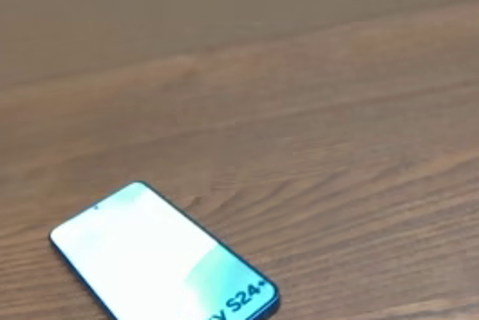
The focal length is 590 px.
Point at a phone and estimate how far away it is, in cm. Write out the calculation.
Position in the image: (185, 295)
Edges: (109, 314), (210, 235)
Span in pixels = √((210 − 109)² + (314 − 235)²) = 128 px
Real span ≈ 7.3 cm
Depth = focal length × real span ÷ span in pixels = 590 × 7.3 ÷ 128 = 33.6 cm
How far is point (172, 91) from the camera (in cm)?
55.9
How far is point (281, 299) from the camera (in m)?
0.315
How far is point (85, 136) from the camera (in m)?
0.514
